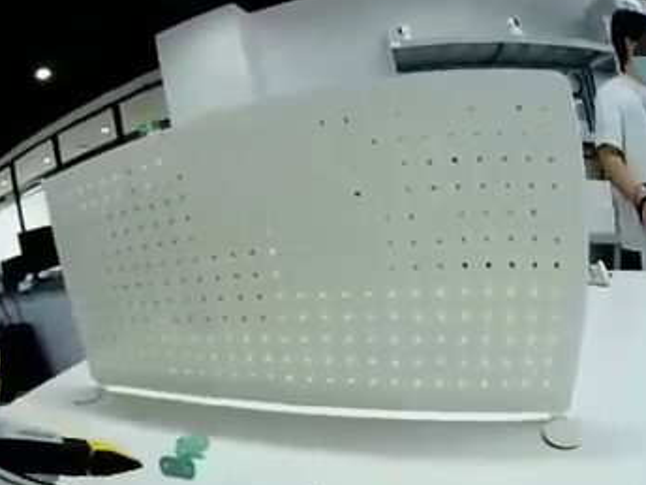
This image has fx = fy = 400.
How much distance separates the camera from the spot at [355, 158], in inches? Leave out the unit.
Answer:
15.8
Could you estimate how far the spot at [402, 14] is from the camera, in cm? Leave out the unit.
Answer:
256.1
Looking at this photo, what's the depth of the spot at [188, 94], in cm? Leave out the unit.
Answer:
273.7
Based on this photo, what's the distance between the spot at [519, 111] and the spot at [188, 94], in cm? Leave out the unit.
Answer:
282.9
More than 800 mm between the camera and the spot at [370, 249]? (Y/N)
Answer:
N
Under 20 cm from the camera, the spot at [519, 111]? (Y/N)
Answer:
N
